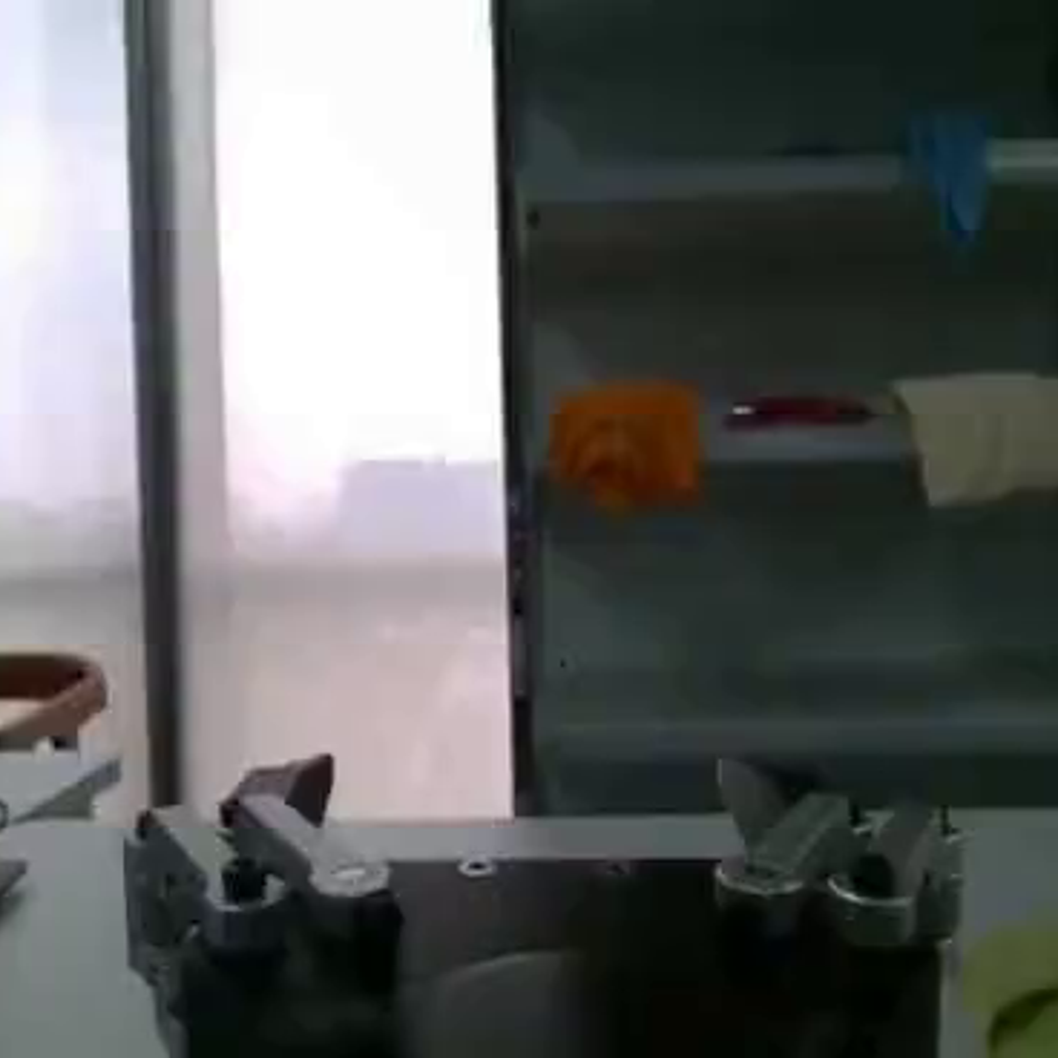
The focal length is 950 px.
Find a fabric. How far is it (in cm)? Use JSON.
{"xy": [990, 421], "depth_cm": 115.7}
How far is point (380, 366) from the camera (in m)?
1.795
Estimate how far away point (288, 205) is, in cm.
181.0
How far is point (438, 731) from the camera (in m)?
1.799
